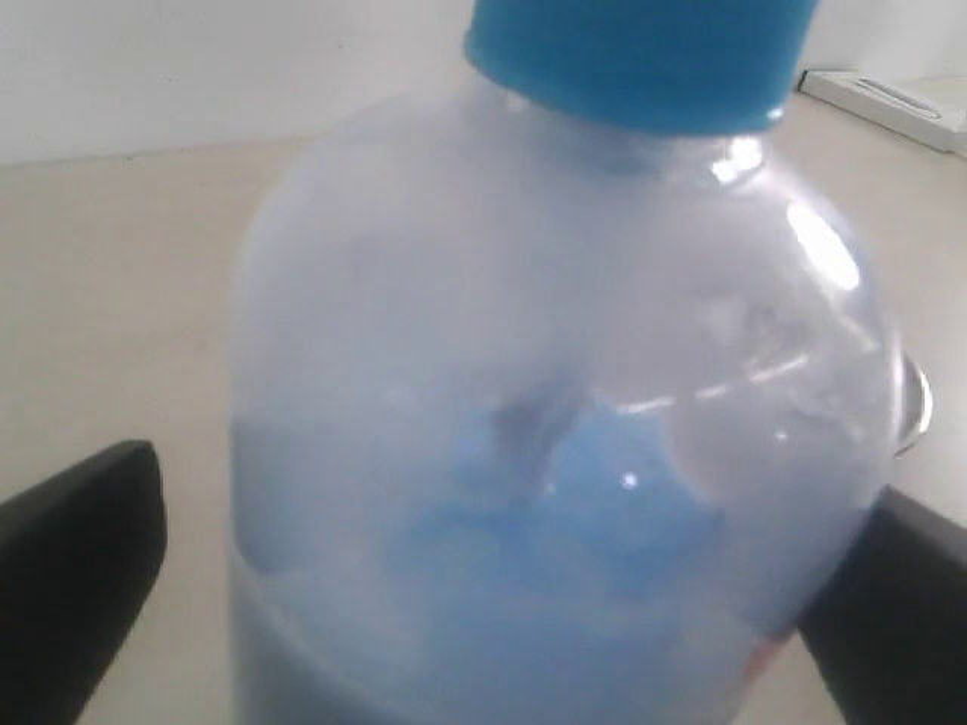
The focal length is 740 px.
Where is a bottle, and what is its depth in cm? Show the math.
Position in the image: (565, 354)
Edges: (231, 362), (899, 362)
Span in pixels = 899 − 231 = 668 px
Physical span ≈ 34.2 cm
Distance = focal length × physical span / span in pixels = 740 × 34.2 / 668 = 37.9 cm
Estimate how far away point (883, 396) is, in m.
0.377
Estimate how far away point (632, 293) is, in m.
0.416
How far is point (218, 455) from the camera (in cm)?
27.7
